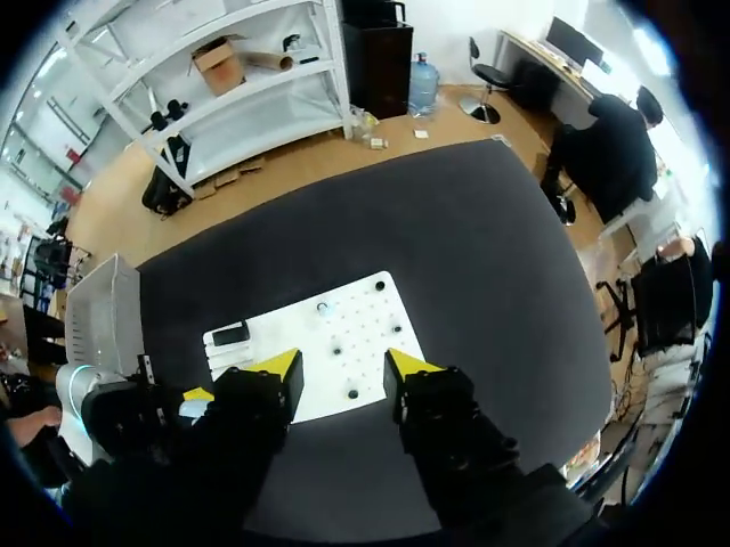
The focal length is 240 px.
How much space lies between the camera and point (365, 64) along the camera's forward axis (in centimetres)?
101.3

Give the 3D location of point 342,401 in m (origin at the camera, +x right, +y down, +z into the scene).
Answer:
(-0.011, 0.173, 0.274)

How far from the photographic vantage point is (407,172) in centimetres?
38.3

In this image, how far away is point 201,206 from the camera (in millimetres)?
1331

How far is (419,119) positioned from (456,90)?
66.2 cm

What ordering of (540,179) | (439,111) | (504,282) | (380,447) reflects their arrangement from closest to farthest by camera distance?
(380,447), (504,282), (540,179), (439,111)

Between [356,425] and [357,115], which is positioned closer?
[356,425]

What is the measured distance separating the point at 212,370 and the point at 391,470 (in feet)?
0.97

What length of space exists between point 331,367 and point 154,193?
1.76 meters

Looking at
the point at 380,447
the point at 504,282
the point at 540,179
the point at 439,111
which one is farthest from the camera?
the point at 439,111

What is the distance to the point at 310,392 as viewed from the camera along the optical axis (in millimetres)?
280

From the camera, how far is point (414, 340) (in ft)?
0.96

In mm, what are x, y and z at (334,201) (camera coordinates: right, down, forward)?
(-26, -103, 374)

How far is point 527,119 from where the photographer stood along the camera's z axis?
4.578ft

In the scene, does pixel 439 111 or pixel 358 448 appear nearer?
pixel 358 448

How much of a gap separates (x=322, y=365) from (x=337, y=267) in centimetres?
13.6

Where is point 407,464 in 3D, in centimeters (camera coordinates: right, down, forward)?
(7.7, 27.1, 23.9)

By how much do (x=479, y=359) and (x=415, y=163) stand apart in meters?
0.33

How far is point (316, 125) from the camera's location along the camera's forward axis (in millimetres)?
1252

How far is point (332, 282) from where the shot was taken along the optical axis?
1.087ft

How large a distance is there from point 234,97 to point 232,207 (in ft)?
2.17

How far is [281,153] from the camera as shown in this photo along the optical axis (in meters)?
1.40
